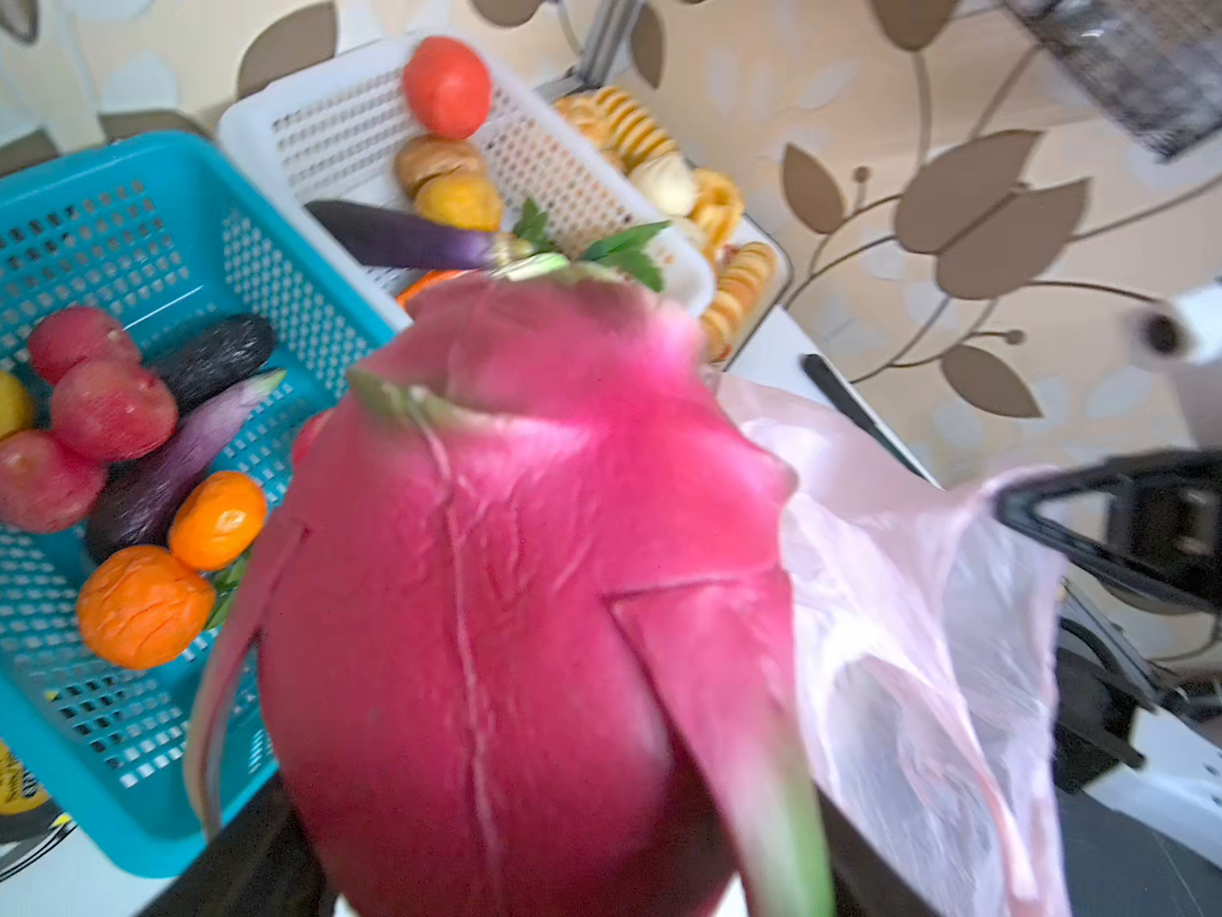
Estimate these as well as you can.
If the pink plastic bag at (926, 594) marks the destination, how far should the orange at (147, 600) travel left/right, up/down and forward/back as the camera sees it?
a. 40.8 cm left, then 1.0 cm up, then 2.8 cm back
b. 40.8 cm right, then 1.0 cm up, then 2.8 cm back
b
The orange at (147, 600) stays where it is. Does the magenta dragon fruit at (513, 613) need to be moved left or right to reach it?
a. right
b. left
b
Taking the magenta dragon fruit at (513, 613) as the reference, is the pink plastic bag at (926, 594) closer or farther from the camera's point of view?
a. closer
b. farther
b
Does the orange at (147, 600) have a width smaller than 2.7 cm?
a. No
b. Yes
a
